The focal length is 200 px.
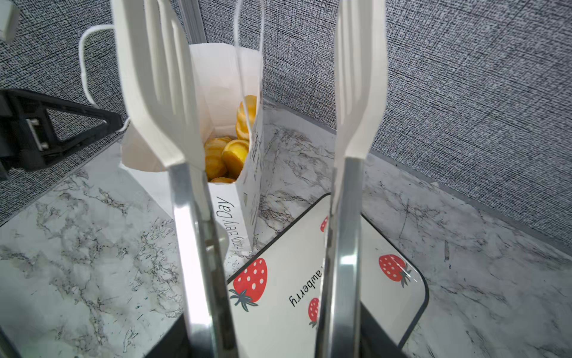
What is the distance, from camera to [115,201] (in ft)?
1.491

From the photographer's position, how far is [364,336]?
0.063 meters

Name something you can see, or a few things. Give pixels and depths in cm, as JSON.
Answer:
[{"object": "white strawberry-printed tray", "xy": [402, 309], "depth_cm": 37.5}]

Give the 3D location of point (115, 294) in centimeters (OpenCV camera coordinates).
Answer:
(-29.6, 21.0, 36.5)

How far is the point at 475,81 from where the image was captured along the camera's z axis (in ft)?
1.257

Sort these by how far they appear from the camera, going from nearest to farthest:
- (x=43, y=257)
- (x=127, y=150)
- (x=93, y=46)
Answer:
1. (x=127, y=150)
2. (x=43, y=257)
3. (x=93, y=46)

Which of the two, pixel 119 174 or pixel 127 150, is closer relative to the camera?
pixel 127 150

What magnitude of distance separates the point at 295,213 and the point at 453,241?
360 mm

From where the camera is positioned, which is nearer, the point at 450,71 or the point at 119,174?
the point at 450,71

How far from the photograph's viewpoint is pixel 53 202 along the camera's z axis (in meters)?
0.446

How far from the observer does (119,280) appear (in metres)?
0.377

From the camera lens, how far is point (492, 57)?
1.149 feet

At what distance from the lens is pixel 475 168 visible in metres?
0.482

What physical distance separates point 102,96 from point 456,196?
3.137ft

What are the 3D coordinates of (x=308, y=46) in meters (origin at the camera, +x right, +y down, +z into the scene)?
(0.080, -0.297, 0.505)

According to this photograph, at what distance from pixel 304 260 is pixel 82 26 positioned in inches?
26.47

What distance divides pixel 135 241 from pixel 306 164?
0.419 meters

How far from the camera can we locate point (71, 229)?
1.373 ft
